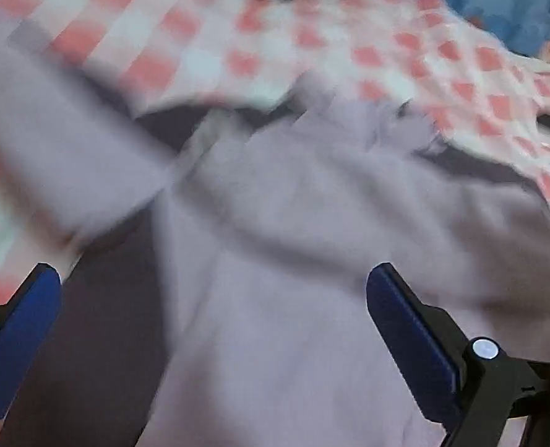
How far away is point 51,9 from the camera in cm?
37.9

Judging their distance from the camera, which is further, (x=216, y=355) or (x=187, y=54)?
(x=187, y=54)

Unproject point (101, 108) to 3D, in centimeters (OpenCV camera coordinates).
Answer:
(-16.6, -10.9, 32.9)

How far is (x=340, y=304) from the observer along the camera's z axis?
28.2 centimetres

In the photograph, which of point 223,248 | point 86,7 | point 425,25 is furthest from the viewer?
point 425,25

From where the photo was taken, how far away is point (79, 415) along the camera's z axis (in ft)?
0.614

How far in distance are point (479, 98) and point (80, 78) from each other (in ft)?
2.195

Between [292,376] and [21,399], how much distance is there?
0.169 meters

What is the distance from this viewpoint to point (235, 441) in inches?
7.60

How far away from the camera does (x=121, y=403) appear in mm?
199

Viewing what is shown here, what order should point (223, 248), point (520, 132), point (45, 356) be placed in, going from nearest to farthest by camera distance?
point (45, 356), point (223, 248), point (520, 132)

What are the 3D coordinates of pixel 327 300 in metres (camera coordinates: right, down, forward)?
(0.040, 0.057, 0.280)

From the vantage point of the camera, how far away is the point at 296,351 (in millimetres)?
243

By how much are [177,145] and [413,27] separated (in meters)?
0.627

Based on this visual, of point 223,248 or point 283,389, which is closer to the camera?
point 283,389

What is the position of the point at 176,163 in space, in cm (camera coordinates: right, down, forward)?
(-8.1, -4.9, 30.3)

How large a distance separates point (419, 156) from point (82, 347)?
0.409 m

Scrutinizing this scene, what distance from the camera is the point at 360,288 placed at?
0.302m

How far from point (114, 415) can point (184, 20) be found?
0.509 m

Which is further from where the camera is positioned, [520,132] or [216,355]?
[520,132]

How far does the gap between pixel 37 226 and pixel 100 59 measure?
240mm

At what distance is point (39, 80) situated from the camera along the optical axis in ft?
0.804

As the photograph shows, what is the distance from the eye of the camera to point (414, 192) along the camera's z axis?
404 mm
